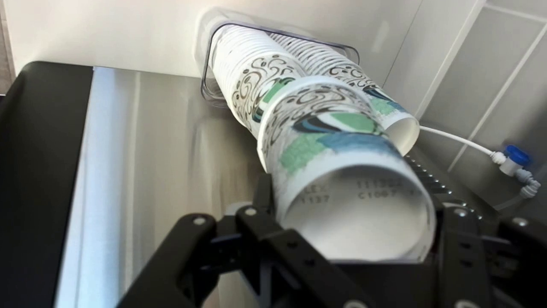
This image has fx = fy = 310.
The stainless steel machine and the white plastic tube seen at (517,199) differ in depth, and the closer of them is the stainless steel machine.
